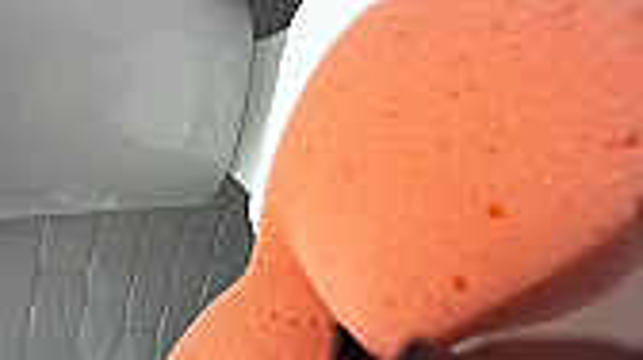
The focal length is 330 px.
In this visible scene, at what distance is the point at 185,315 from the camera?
80.3cm

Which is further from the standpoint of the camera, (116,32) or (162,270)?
(162,270)

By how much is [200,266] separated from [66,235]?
0.909ft

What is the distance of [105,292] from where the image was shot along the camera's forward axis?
0.67 metres

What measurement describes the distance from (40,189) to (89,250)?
11.19 inches

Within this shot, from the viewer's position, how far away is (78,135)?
0.39 metres

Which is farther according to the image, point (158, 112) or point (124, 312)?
point (124, 312)

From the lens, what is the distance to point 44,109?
1.194ft

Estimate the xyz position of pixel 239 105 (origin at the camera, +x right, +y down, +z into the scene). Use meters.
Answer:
(-0.108, -0.115, 0.495)

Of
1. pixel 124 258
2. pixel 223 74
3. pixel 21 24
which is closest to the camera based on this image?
pixel 21 24

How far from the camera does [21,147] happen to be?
1.194 feet

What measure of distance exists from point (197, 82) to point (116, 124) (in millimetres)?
116

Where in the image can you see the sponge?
[461,174]

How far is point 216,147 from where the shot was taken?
498 mm

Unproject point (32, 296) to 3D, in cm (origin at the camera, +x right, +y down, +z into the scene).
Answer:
(-50.3, 20.5, 59.6)

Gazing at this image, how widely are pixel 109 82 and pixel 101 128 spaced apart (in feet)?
0.18

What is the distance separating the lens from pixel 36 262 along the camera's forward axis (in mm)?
583

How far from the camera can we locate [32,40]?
343 mm
